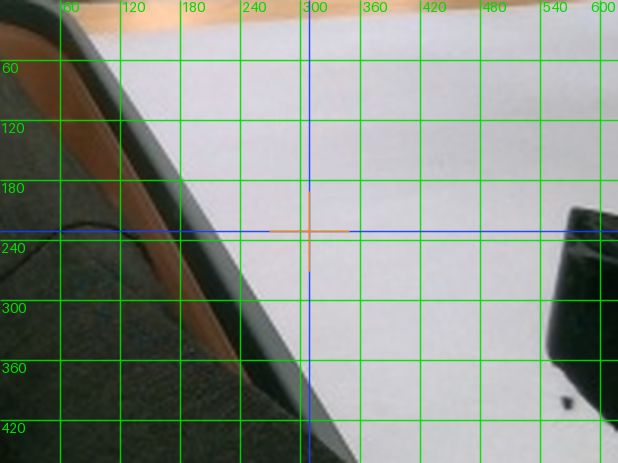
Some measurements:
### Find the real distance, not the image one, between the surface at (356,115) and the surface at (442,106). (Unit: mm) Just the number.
58

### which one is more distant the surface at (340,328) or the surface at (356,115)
surface at (356,115)

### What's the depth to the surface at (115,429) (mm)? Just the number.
93

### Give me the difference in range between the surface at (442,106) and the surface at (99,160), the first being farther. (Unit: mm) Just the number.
230

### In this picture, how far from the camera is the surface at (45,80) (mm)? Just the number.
220

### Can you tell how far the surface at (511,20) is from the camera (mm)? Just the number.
553

